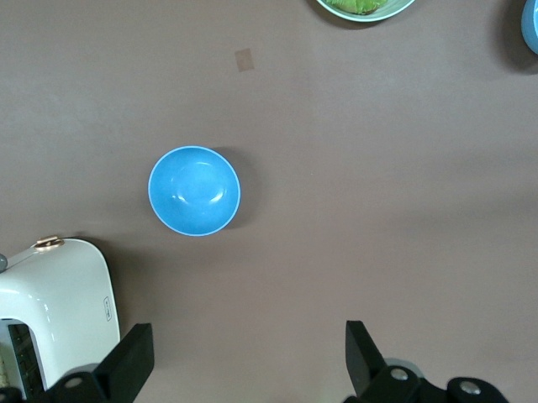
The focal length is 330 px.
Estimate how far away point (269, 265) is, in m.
0.56
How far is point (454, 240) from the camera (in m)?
0.55
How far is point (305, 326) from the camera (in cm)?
58.9
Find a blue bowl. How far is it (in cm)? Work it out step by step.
Location: (193, 186)
Edge pixels: (148, 191), (239, 191)
Apparent span = 239 - 148 = 91 px
True span ≈ 13.4 cm
Distance = focal length · true span / apparent span = 330 · 13.4 / 91 = 48.6 cm
